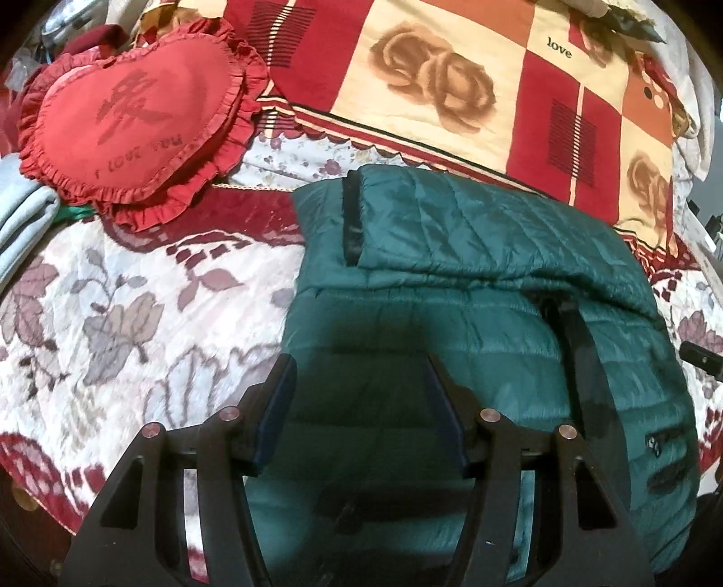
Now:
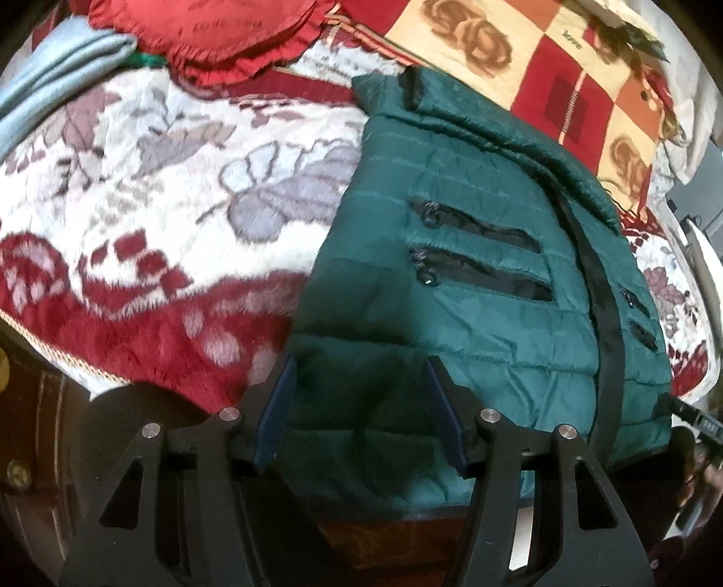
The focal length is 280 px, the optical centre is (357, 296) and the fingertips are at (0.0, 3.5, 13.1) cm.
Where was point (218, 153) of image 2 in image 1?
[140, 371]
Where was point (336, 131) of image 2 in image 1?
[258, 320]
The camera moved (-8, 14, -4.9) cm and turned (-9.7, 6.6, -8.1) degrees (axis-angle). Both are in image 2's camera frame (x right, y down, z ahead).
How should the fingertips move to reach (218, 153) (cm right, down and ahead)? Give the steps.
Same point in image 1: (140, 371)
Lens distortion: too large to triangulate
Estimated depth ≈ 21.4 cm
Right of the camera ≈ -13.2 cm
Down from the camera ≈ -13.4 cm
From the fingertips = (right, down, depth) − fingertips = (-13.2, -13.4, 21.4) − (0.0, 3.5, 13.1) = (-13.2, -16.9, 8.3) cm
If I closed now, would that point be between the fingertips? no
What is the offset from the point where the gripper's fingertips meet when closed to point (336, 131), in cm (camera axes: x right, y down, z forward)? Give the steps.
Same point in image 1: (258, 320)
Lens distortion: too large to triangulate
Estimated depth ≈ 24.9 cm
Right of the camera ≈ -2.2 cm
Down from the camera ≈ -16.8 cm
From the fingertips = (right, down, depth) − fingertips = (-2.2, -16.8, 24.9) − (0.0, 3.5, 13.1) = (-2.2, -20.3, 11.8) cm
If I closed now, would that point be between the fingertips? no
